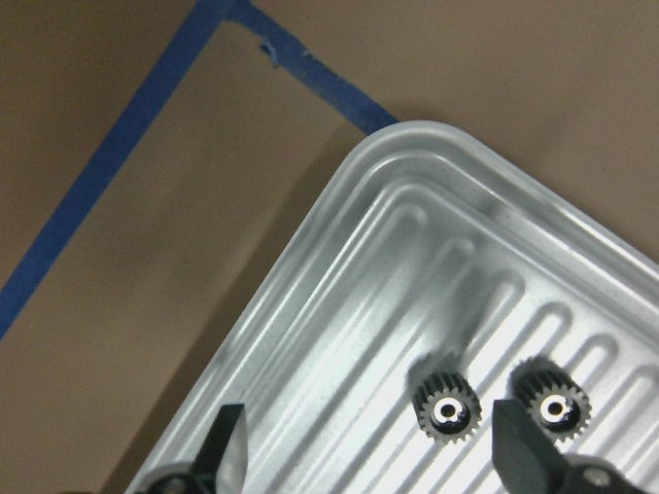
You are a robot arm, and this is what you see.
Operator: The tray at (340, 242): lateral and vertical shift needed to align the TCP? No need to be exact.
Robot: Left: 1 cm, up: 6 cm.
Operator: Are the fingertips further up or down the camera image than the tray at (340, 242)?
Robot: Down.
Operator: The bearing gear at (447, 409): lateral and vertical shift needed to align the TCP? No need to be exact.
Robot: Right: 3 cm, up: 0 cm.
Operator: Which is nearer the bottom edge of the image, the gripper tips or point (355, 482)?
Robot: Point (355, 482).
